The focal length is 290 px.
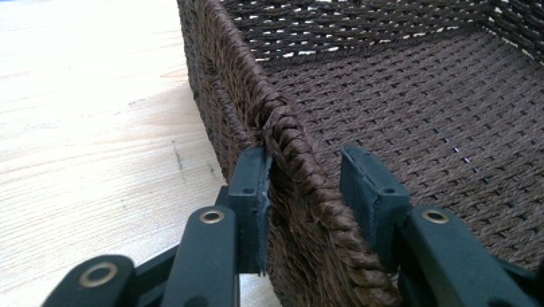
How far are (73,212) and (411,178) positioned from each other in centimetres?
23.8

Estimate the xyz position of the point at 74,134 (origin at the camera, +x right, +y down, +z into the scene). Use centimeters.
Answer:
(-15.5, -1.5, 22.8)

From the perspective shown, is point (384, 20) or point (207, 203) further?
point (384, 20)

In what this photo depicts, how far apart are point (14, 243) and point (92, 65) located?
0.173 meters

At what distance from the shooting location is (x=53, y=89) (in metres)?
0.254

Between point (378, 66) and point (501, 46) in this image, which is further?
point (501, 46)

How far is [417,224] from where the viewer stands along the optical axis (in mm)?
67

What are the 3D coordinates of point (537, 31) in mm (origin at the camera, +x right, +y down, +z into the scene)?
(285, -131, 309)

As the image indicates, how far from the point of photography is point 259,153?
9.7 cm

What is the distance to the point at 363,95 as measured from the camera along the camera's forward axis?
0.263 metres

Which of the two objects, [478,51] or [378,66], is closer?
[378,66]

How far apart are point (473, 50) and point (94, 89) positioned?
1.288ft

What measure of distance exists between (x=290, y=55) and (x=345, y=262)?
24.0 cm

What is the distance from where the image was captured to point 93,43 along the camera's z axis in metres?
0.296

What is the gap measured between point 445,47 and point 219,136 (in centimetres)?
28.2

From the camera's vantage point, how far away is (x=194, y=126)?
24.3 cm

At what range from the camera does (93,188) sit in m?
0.202

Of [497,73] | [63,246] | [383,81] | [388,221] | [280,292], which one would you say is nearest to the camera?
[388,221]

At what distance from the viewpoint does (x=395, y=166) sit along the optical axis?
221mm

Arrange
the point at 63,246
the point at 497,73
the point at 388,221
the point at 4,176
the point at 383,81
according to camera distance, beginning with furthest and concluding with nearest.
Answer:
the point at 497,73 → the point at 383,81 → the point at 4,176 → the point at 63,246 → the point at 388,221

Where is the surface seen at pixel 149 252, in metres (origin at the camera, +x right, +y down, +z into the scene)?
(-0.076, 0.062, 0.180)

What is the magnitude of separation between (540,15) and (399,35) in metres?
0.144

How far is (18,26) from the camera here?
0.301m
